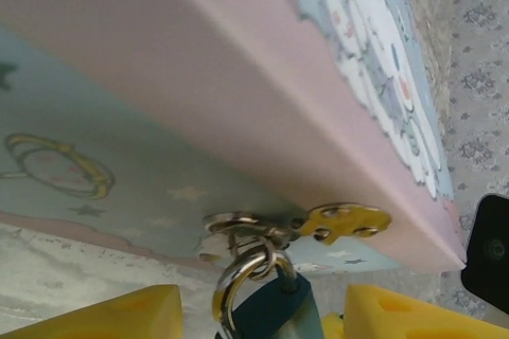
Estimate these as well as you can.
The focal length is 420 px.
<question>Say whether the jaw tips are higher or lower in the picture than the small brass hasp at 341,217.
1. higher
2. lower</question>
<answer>2. lower</answer>
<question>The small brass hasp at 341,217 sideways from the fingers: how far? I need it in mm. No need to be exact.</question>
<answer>right by 16 mm</answer>
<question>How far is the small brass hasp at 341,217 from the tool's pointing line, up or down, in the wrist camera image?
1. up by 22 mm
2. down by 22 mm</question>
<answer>1. up by 22 mm</answer>
